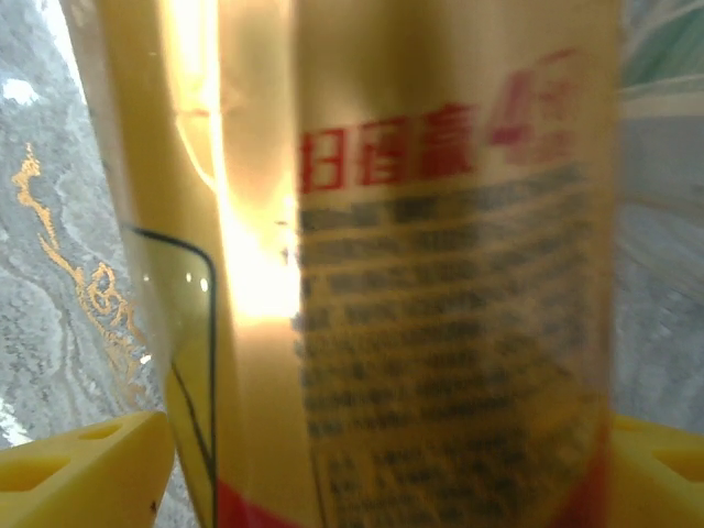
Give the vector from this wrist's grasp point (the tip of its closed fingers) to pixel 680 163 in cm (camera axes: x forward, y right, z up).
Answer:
(0.9, 7.8, 6.0)

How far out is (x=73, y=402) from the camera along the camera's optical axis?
0.362 ft

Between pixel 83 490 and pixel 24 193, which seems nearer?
pixel 83 490

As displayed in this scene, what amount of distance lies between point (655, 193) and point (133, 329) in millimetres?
132

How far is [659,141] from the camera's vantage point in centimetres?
10.0

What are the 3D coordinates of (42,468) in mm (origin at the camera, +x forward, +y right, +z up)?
(71, -52, -34)

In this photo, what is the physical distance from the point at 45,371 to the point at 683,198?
0.17 m

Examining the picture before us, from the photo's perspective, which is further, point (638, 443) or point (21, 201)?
point (21, 201)

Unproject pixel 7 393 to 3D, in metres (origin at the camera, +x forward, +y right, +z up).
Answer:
(0.108, -0.088, -0.033)

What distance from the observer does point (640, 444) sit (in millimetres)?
69

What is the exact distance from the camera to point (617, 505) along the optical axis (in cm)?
6.9

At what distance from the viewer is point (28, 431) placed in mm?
112

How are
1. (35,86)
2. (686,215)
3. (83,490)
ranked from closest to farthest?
(83,490) < (35,86) < (686,215)

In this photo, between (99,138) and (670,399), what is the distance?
0.17 m

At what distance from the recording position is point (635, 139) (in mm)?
99

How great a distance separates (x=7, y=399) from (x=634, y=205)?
165mm

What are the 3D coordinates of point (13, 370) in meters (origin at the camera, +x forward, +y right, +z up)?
(0.106, -0.085, -0.026)

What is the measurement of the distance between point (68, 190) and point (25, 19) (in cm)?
3.3

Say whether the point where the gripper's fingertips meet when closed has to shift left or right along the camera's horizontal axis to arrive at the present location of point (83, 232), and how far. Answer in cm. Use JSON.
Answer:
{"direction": "left", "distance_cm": 6.2}

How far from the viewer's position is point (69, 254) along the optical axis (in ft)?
0.32

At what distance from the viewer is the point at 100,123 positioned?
0.290ft

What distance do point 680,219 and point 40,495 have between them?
141mm

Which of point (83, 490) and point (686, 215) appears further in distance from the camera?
point (686, 215)

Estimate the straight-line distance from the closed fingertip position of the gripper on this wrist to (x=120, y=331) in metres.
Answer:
0.06

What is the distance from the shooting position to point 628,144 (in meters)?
0.10

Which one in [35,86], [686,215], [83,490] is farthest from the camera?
[686,215]

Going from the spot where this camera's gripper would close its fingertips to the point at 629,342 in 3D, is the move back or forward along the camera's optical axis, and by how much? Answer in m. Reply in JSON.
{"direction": "forward", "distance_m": 0.025}
